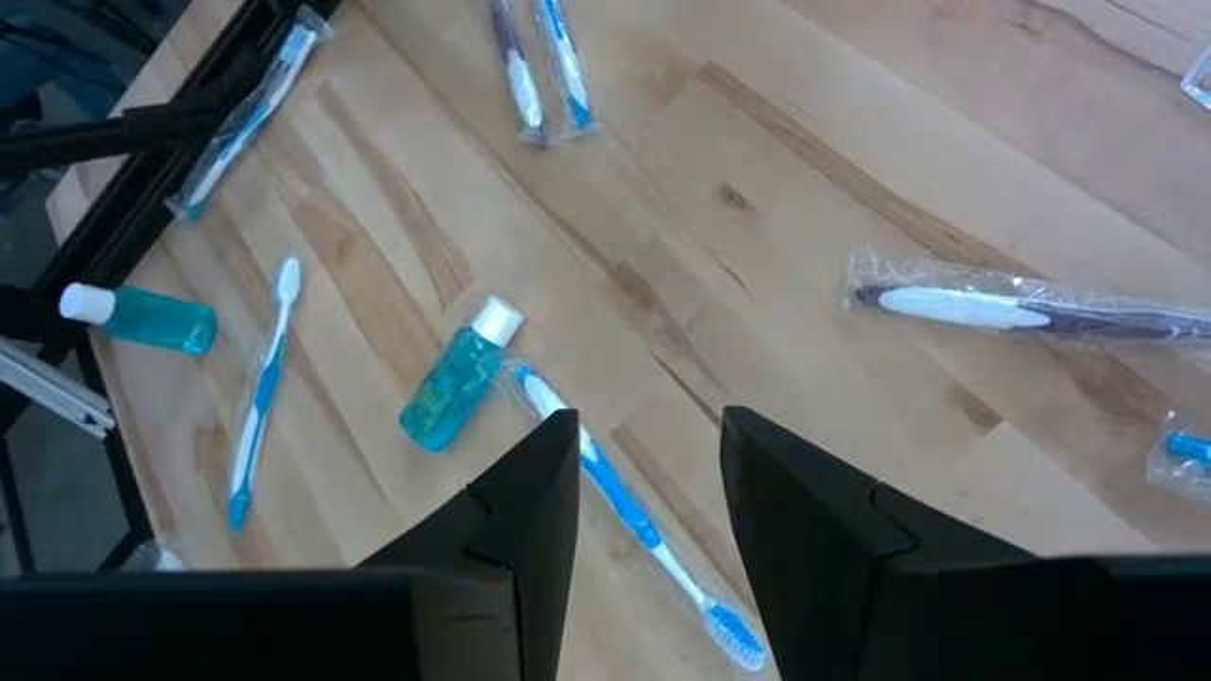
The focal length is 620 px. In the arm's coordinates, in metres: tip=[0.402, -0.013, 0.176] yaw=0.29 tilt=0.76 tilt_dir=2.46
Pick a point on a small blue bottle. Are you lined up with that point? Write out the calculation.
Small blue bottle: at (439, 409)
Going straight down, the gripper lands at: (827, 470)
Offset right in the picture ≈ -0.195 m
Offset up in the picture ≈ 0.035 m
Picture right, in the arm's axes = (cos(yaw), sin(yaw)) = (cos(0.29), sin(0.29)) = (0.958, 0.286)
Picture up, in the arm's axes = (-sin(yaw), cos(yaw)) = (-0.286, 0.958)
Move = offset right × picture right + offset up × picture up = -0.195 × (0.958, 0.286) + 0.035 × (-0.286, 0.958) = (-0.197, -0.022) m
Target = tip + move = (0.402, -0.013) + (-0.197, -0.022) = (0.205, -0.035) m
Distance to move = √((-0.197)² + (-0.022)²) = 0.198 m
Lined up (within 0.02 m)? 0.198 ≥ 0.02, so no
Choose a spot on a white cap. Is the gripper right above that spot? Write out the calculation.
White cap: at (86, 301)
Going straight down, the gripper lands at: (827, 470)
Offset right in the picture ≈ -0.426 m
Offset up in the picture ≈ 0.109 m
Picture right, in the arm's axes = (cos(yaw), sin(yaw)) = (cos(0.29), sin(0.29)) = (0.958, 0.286)
Picture up, in the arm's axes = (-sin(yaw), cos(yaw)) = (-0.286, 0.958)
Move = offset right × picture right + offset up × picture up = -0.426 × (0.958, 0.286) + 0.109 × (-0.286, 0.958) = (-0.439, -0.017) m
Target = tip + move = (0.402, -0.013) + (-0.439, -0.017) = (-0.037, -0.030) m
Distance to move = √((-0.439)² + (-0.017)²) = 0.439 m
Lined up (within 0.02 m)? 0.439 ≥ 0.02, so no
